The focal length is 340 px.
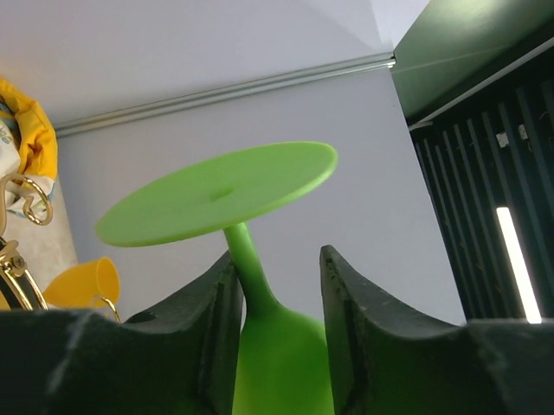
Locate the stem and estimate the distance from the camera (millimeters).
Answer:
(247,268), 121 millimeters

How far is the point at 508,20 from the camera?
52.36 inches

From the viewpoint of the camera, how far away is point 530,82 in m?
1.90

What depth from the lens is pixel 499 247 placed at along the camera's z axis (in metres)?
2.53

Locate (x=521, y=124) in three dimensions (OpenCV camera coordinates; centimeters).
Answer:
(149.0, -51.6, 207.4)

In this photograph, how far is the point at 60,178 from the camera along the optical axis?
86.7 cm

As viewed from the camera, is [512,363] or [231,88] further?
[231,88]

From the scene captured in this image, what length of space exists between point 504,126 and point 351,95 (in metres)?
1.70

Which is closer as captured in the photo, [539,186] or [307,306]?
[307,306]

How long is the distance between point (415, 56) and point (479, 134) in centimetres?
128.1

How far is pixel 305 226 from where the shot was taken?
924 mm

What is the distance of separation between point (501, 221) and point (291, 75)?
2.17 m

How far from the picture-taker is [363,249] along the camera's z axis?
3.061 ft

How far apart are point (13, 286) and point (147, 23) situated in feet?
1.82

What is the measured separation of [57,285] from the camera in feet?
1.79

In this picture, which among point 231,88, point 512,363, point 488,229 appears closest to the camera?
point 512,363

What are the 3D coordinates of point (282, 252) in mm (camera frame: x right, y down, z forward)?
(3, 121, 913)

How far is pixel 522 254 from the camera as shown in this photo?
225.9cm
